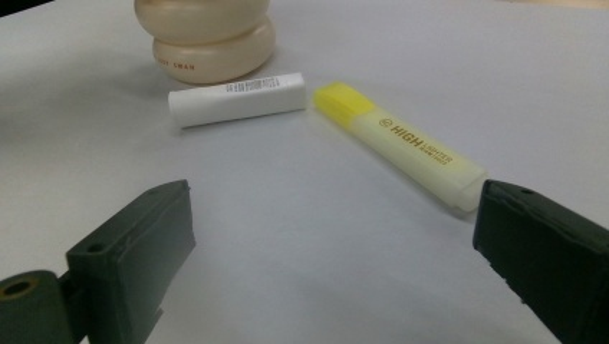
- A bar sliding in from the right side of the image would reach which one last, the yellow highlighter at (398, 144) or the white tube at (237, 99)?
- the white tube
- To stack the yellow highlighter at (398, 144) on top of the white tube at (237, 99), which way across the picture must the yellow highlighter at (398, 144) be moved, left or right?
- left
